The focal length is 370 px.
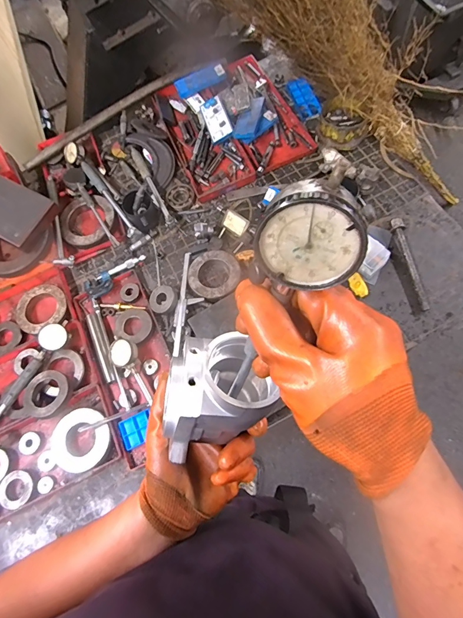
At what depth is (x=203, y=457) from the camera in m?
0.382

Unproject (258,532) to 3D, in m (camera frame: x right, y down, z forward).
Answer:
(0.028, 0.236, 0.391)

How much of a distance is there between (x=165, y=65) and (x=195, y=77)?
8.96 inches

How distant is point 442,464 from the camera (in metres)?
0.218

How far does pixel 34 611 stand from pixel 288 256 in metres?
0.395

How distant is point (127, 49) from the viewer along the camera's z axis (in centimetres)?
112.3

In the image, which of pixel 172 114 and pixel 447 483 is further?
pixel 172 114

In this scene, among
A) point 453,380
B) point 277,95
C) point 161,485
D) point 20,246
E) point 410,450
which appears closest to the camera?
point 410,450

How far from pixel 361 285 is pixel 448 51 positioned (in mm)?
1793

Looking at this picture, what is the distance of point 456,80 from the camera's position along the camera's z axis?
1.974m

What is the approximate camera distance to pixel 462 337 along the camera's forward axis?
1.624m

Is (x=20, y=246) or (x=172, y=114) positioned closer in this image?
(x=20, y=246)

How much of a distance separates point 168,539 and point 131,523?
0.042 metres

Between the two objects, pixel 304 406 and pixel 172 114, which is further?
pixel 172 114

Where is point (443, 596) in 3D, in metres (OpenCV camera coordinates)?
(0.125, 0.170, 0.218)

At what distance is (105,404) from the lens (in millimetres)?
735

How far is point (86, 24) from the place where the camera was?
1.059 metres

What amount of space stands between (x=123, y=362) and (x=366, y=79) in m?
0.783

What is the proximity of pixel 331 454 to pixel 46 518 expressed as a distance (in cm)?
69.0

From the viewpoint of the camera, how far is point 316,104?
39.11 inches

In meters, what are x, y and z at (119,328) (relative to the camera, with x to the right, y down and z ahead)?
(-0.239, 0.042, 0.792)

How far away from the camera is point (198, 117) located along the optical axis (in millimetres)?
1002

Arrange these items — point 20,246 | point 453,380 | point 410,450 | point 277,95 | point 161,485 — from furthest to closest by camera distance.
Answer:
point 453,380 → point 277,95 → point 20,246 → point 161,485 → point 410,450
